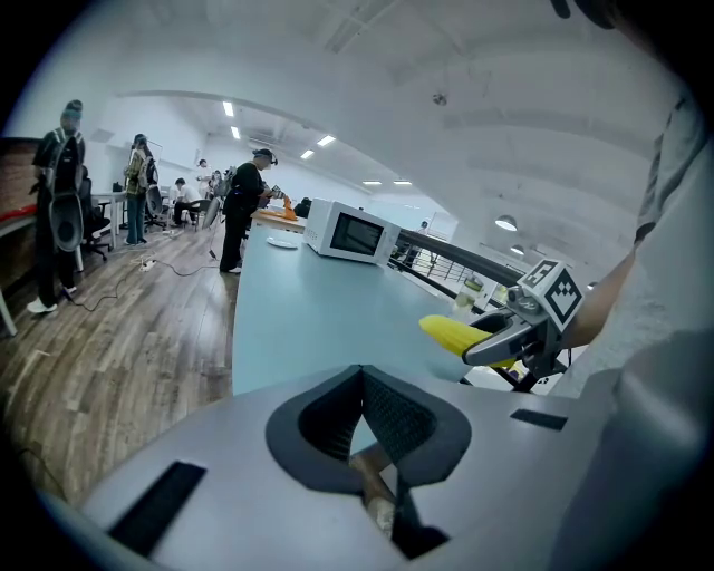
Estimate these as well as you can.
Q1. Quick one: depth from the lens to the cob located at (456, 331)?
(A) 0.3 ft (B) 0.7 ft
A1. B

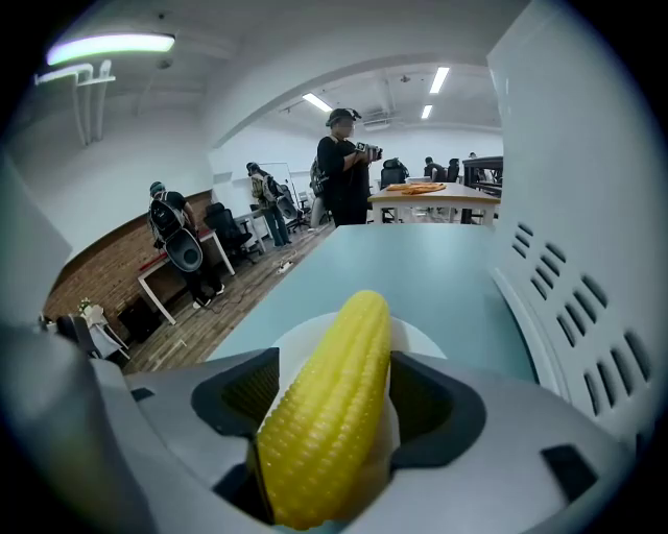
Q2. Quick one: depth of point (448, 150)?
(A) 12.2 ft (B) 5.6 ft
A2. A

